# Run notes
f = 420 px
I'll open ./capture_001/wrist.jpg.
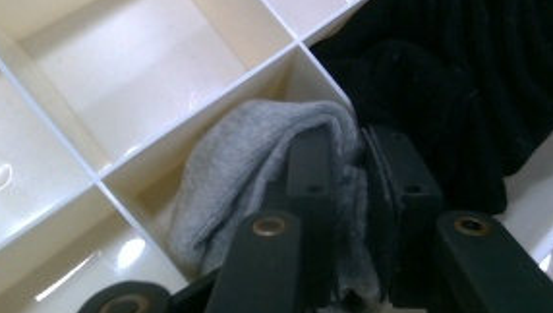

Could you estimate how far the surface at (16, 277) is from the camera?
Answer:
approximately 12.2 centimetres
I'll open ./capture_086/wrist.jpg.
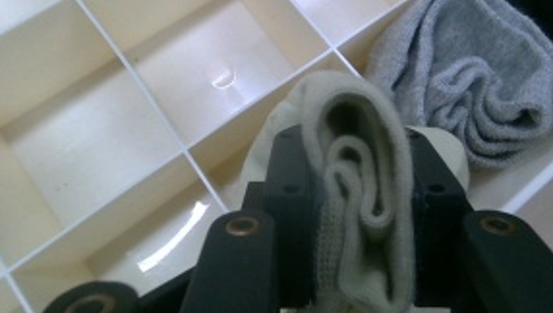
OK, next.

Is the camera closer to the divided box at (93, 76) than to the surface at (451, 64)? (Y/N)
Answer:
N
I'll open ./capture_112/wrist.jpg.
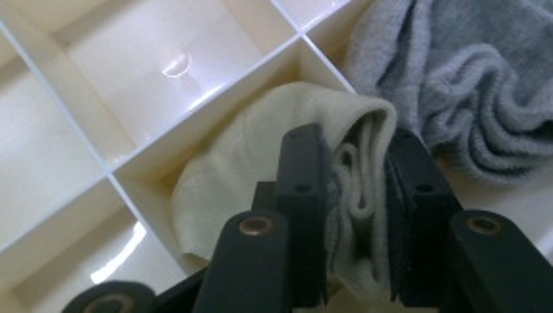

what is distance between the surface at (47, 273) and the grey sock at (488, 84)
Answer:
approximately 14.3 centimetres
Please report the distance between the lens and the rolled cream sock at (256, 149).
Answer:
approximately 9.7 centimetres
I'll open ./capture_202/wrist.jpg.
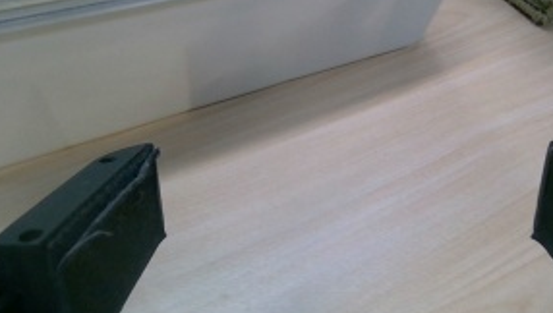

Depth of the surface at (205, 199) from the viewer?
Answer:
approximately 18.9 centimetres
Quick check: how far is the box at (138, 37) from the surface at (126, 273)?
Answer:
approximately 10.9 centimetres
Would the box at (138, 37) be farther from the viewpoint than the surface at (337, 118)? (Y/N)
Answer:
N
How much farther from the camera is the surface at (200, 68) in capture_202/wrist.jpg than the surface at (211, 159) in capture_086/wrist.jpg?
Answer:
3.5 centimetres
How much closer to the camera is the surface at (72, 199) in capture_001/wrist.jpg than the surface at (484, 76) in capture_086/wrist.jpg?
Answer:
3.0 centimetres
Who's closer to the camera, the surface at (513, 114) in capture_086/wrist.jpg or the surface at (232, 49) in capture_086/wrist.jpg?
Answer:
the surface at (513, 114) in capture_086/wrist.jpg
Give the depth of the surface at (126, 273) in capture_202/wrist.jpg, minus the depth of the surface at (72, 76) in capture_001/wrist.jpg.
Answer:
-6.1 centimetres
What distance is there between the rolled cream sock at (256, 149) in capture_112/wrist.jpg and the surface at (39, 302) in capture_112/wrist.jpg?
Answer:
approximately 9.7 centimetres
